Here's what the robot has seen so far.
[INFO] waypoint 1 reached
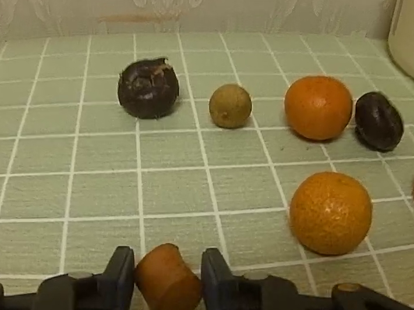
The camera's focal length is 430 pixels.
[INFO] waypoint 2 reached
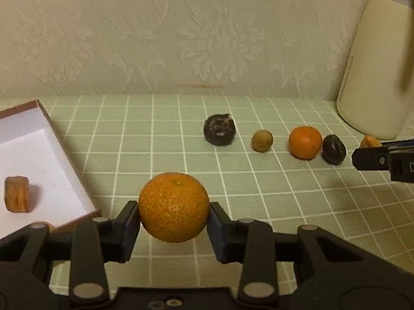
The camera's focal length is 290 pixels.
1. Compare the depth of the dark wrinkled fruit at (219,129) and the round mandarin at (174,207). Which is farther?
The dark wrinkled fruit.
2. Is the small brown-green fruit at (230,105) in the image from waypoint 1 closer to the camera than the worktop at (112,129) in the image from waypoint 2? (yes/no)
Yes.
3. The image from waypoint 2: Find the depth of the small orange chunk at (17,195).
23.4 cm.
